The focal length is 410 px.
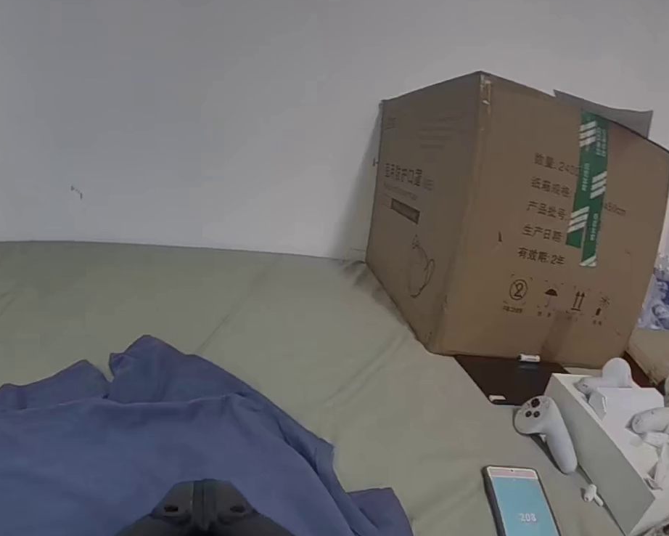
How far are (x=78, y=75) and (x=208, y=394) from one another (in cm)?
111.8

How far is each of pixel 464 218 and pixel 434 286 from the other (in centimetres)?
15.0

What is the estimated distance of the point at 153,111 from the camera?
110.2cm

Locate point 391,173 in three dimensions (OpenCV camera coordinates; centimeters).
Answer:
(16.3, -25.6, 112.5)

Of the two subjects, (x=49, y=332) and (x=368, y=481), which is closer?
(x=368, y=481)

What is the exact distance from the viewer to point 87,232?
1153 millimetres

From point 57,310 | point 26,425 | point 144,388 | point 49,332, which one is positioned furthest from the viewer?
point 57,310

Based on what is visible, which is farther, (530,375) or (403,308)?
(403,308)

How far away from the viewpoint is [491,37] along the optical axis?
1206 millimetres

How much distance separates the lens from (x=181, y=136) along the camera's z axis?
114.0cm

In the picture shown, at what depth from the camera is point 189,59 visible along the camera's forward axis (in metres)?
1.081

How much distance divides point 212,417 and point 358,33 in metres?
1.156

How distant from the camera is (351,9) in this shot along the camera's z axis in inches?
44.14

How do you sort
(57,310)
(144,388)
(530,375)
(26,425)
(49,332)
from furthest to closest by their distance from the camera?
(530,375)
(57,310)
(49,332)
(144,388)
(26,425)

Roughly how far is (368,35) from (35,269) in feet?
3.812

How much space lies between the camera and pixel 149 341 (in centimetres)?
57.7

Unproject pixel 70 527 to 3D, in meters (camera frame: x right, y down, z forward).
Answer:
(-0.200, 0.211, 0.236)

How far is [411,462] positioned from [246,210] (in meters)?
0.949

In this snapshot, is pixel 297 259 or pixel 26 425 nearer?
pixel 26 425

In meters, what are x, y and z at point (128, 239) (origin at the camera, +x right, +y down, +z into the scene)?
(-0.641, -0.103, 1.188)

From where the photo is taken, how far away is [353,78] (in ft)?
3.888

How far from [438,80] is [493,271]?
2.502 feet

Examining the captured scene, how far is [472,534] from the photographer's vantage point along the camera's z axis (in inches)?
14.27
